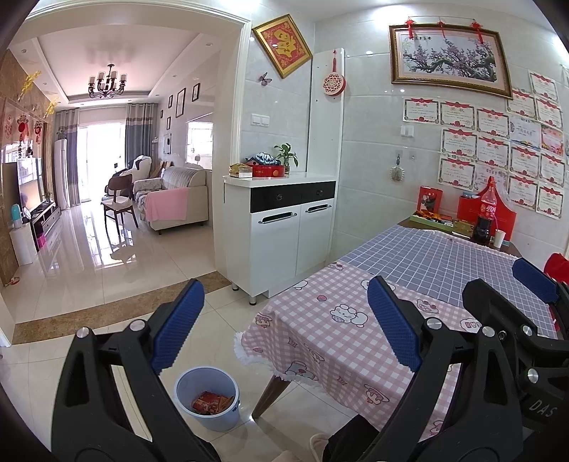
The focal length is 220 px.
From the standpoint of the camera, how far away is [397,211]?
1.51 meters

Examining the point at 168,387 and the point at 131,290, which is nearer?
the point at 168,387

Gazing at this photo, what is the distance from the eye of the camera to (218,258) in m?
1.79

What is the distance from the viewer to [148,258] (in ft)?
6.36

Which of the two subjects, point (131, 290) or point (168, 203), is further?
point (168, 203)

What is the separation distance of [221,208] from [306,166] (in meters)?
0.89

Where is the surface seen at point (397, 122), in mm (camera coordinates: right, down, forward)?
(829, -718, 1377)

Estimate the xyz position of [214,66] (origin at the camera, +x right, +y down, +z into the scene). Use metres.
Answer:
(-1.014, -2.169, 2.457)

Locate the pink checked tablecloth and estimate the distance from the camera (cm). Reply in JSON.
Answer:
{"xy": [320, 320], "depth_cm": 41.0}

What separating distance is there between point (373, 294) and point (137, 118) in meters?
6.37

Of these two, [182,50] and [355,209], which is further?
[182,50]

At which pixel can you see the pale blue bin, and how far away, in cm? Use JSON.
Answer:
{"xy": [207, 398], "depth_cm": 65.3}

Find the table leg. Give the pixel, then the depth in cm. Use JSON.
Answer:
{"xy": [270, 395], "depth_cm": 57.0}

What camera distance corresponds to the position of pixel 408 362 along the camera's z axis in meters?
0.07

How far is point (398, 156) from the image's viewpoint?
1436 mm

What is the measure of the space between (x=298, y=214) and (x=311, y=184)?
9.46 inches

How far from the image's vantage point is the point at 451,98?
3.379ft

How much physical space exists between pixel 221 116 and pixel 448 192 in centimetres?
171.6

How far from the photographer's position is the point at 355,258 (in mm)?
689

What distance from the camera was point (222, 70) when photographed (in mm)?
1358
